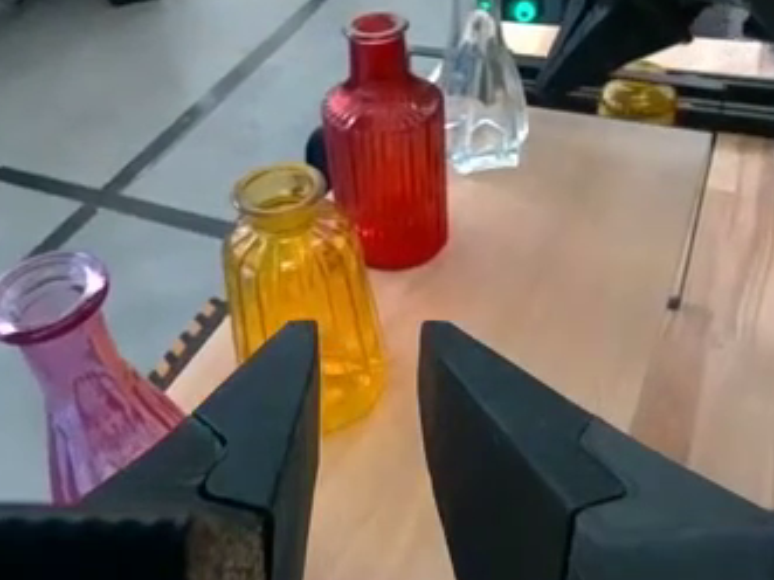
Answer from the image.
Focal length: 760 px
Prompt: Quick check: fingertips to the amber-yellow vase at x=305, y=286, along the approach axis, how far? Tell me briefly.
Response: About 165 mm.

Prompt: Quick check: fingertips to the pink vase at x=75, y=380, along the approach axis, how far? Tell me briefly.
Response: About 86 mm.

Prompt: What vertical correction in the tool frame aligns the tool tip with the pink vase at x=75, y=380? Tell me briefly.
Response: Around 57 mm down, I think.

Prompt: Which way should I jog the tool to line it up with the amber-yellow vase at x=305, y=286, left or right? Tell me briefly.
Response: Left, I think.

Prompt: From the wrist camera view, is the pink vase at x=75, y=380 on the gripper's left side? Answer yes or no.
Response: yes

